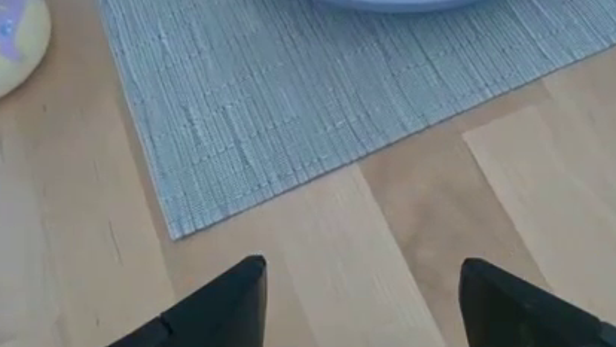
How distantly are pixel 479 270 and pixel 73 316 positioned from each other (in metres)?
0.170

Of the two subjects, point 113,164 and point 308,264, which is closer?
point 308,264

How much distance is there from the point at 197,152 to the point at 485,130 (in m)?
0.130

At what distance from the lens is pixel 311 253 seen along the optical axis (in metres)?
0.199

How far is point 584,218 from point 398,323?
3.50 inches

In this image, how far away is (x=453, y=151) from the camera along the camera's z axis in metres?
0.212

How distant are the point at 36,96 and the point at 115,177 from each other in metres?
0.066

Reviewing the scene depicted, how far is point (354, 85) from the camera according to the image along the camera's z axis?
0.231 m

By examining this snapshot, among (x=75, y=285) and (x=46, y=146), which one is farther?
(x=46, y=146)

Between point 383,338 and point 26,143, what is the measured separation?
7.42 inches

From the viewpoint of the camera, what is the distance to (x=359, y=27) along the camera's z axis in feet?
0.802

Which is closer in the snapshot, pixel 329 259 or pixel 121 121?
pixel 329 259

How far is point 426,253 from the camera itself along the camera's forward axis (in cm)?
19.5

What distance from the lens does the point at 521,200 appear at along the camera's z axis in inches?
7.89

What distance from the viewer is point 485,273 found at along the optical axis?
0.308ft

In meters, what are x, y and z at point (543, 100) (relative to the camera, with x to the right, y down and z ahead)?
(0.107, -0.033, 0.219)

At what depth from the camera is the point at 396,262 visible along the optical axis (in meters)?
0.194

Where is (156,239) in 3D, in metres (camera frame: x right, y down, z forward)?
(-0.065, 0.028, 0.208)

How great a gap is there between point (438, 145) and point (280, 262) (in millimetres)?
86

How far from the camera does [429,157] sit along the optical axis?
213 millimetres

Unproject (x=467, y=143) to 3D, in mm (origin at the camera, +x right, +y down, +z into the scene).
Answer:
(71, -13, 213)
